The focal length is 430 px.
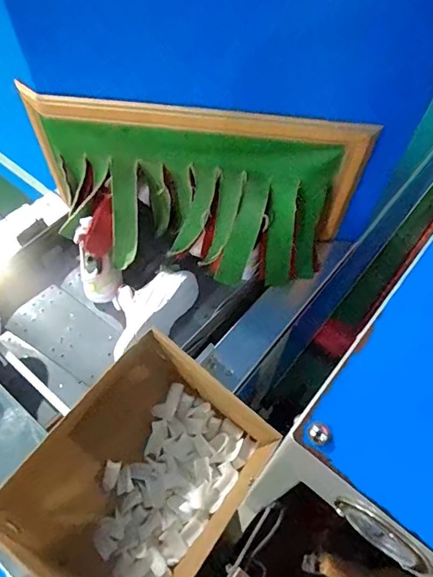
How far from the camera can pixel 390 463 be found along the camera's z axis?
22.5 centimetres

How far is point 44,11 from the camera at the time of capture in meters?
0.623

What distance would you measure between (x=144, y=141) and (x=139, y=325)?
322 mm

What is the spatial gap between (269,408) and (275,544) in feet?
0.972

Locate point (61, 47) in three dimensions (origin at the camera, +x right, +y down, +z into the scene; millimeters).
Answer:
(-260, -404, 722)

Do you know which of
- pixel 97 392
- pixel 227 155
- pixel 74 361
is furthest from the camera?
pixel 74 361

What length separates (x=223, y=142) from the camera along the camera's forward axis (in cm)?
73.3

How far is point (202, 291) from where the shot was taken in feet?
2.845

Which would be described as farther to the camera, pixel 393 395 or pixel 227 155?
pixel 227 155

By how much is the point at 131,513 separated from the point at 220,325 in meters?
0.367

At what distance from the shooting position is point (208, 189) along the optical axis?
803mm

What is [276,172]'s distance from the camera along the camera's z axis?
2.474 ft

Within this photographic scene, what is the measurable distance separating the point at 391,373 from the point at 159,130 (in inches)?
24.15

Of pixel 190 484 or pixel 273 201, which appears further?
pixel 273 201

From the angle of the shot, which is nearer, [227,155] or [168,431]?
[168,431]

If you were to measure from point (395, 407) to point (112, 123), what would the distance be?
2.128ft

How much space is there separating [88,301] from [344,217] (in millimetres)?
547

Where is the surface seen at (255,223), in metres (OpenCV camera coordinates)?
(0.069, -0.118, 0.776)

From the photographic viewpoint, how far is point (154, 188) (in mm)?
844

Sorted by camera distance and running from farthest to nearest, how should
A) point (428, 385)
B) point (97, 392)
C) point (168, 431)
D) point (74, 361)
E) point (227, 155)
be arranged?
point (74, 361) → point (227, 155) → point (168, 431) → point (97, 392) → point (428, 385)

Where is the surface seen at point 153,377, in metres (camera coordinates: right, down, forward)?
(-0.104, 0.147, 0.714)

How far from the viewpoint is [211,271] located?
851mm

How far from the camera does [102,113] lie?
0.694 meters
